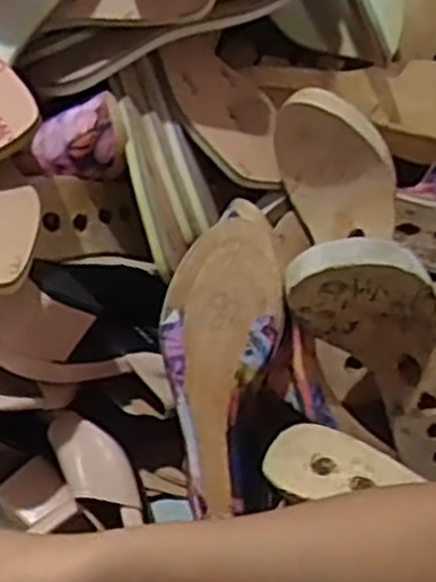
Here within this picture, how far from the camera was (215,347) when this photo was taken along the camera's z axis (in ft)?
1.799

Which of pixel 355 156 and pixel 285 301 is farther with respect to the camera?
pixel 355 156

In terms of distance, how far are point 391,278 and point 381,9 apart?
288 mm

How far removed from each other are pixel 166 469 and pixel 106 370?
107 mm

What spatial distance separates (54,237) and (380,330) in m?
0.241

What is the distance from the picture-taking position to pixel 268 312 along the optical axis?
21.74 inches

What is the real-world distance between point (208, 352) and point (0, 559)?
0.198m

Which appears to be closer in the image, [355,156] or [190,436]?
[190,436]

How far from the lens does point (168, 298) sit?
0.559 m

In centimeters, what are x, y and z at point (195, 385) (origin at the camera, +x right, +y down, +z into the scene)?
(-1.5, 6.3, 54.4)

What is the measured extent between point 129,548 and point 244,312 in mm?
194

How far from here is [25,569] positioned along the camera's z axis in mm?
407

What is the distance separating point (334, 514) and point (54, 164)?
13.02 inches

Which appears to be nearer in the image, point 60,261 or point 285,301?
point 285,301

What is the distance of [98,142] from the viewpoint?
60.5cm

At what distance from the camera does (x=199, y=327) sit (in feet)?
1.800

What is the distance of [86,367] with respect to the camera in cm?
57.6

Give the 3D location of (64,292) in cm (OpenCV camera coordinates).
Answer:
(-9.8, 0.1, 52.9)

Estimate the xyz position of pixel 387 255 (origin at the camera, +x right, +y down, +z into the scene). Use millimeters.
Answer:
(105, -21, 525)

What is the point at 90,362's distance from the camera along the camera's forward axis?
1.900ft

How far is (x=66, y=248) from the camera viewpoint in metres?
0.610
